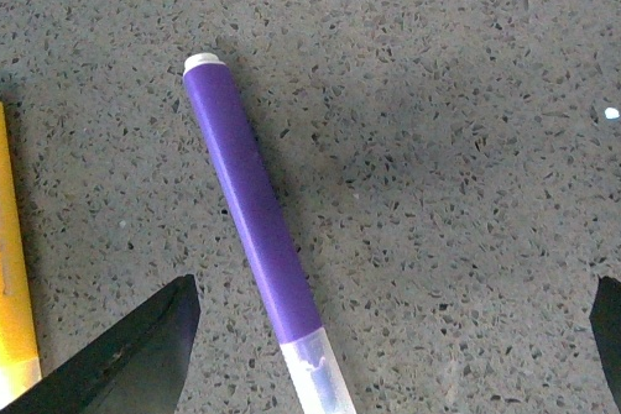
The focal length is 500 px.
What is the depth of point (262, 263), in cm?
15.2
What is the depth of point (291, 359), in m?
0.149
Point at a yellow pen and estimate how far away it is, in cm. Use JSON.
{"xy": [3, 305], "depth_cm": 16.1}
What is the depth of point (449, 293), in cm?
15.5
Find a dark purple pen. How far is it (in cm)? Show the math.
Pixel: (255, 210)
Opposite edges: (248, 260), (292, 243)
Apparent size = sqrt((292 - 248)**2 + (260 - 243)**2) = 47 px
Real size ~ 1.5 cm
Depth = focal length * real size / apparent size = 500 * 1.5 / 47 = 16.0 cm
